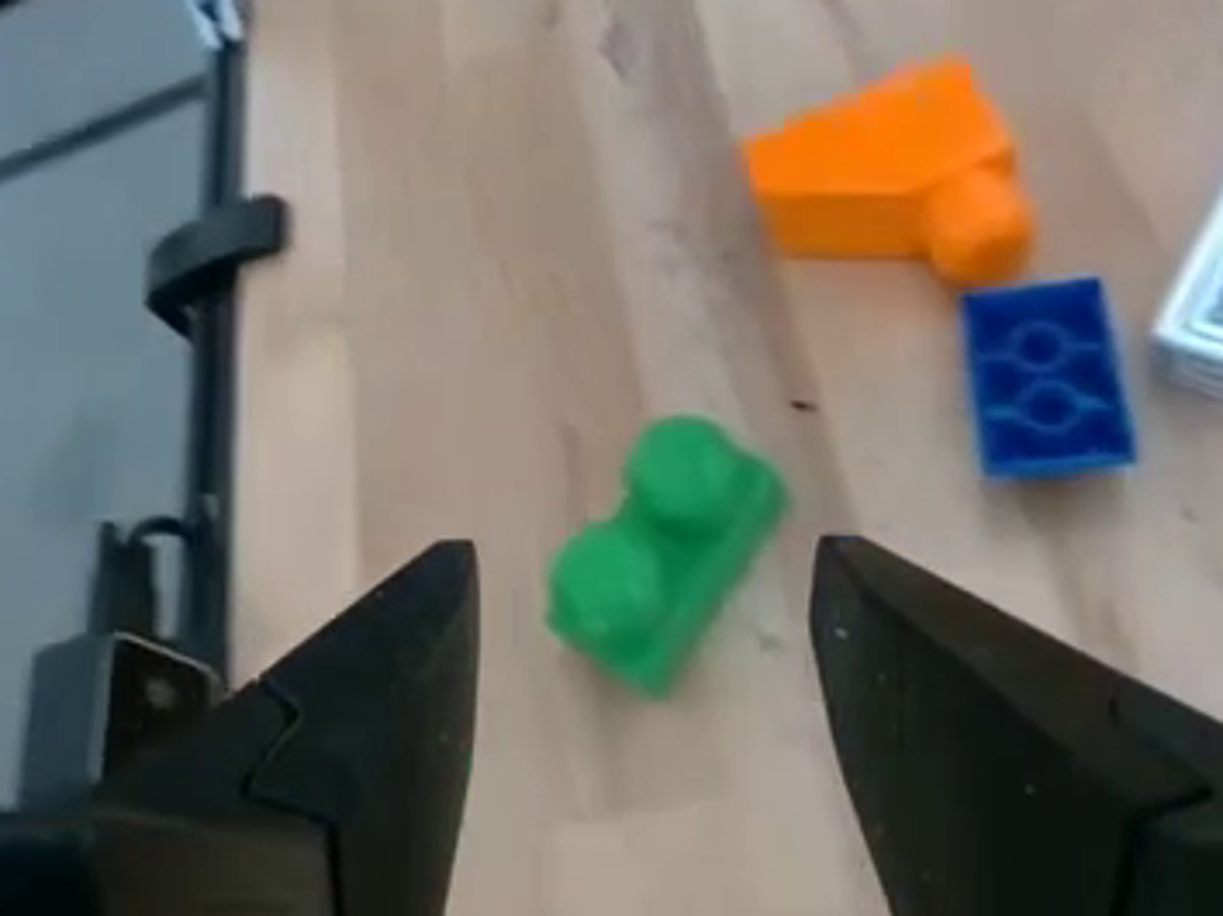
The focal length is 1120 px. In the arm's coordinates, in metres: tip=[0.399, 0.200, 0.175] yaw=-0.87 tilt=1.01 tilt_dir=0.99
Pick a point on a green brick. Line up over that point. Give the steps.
Green brick: at (658, 558)
Going straight down, the gripper lands at: (912, 877)
Error right in the image ≈ -0.040 m
Error up in the image ≈ 0.067 m
Image right, in the arm's axes = (cos(yaw), sin(yaw)) = (cos(-0.87), sin(-0.87)) = (0.645, -0.764)
Image up, in the arm's axes = (-sin(yaw), cos(yaw)) = (0.764, 0.645)
Move = error right · image right + error up · image up = -0.040 · (0.645, -0.764) + 0.067 · (0.764, 0.645) = (0.025, 0.074) m
Goal = tip + move = (0.399, 0.200) + (0.025, 0.074) = (0.424, 0.274) m
Distance to move = √(0.025² + 0.074²) = 0.078 m
Lined up to begin with (within 0.02 m)? 0.078 ≥ 0.02, so no
